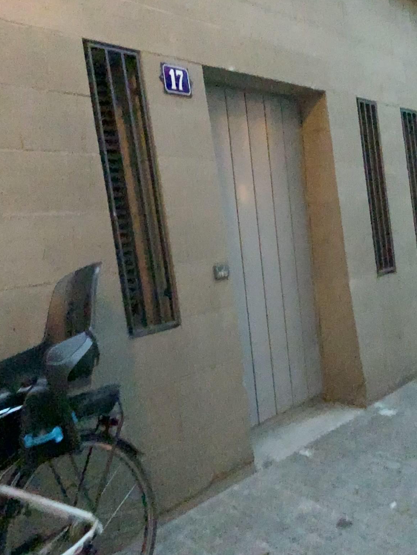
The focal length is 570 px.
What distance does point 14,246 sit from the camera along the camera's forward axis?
2355 millimetres

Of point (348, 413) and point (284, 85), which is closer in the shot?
point (284, 85)

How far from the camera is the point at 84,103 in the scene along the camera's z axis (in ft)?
8.72

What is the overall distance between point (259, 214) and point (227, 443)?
1.61m

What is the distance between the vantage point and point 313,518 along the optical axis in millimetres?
2705

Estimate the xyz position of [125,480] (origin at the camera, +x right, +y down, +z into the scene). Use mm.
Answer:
(-334, 816, 2300)

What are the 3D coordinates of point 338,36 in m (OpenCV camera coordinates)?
(1.01, -1.88, 4.45)

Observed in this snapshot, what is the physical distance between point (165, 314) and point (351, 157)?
2.26 meters

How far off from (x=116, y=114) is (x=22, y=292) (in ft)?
3.58

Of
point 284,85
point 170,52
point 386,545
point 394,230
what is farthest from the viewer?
point 394,230

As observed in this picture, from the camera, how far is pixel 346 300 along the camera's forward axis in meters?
4.23

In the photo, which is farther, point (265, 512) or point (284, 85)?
point (284, 85)

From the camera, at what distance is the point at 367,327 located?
14.5 feet

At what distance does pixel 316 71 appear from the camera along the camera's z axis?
13.7 feet

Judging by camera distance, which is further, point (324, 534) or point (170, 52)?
point (170, 52)

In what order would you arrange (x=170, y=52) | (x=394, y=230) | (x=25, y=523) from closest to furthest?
(x=25, y=523) < (x=170, y=52) < (x=394, y=230)

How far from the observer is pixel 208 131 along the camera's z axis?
3345mm

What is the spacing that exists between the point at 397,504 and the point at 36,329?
190cm

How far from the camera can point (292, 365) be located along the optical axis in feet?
13.9

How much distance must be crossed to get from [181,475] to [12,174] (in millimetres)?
1679

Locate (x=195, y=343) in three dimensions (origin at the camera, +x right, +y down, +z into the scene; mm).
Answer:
(-71, 356, 3081)

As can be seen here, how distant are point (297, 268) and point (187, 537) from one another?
2.25m

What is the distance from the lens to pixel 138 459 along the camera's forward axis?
2.72 m
